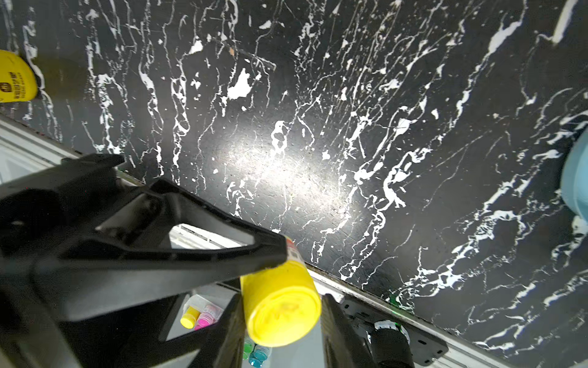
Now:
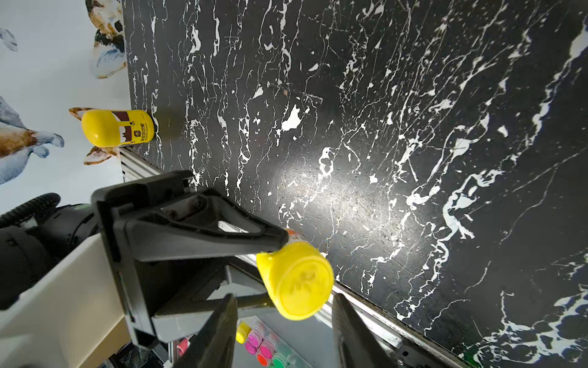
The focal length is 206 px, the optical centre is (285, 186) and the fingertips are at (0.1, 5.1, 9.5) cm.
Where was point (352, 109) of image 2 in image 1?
[308, 81]
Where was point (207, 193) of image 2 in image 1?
[159, 188]
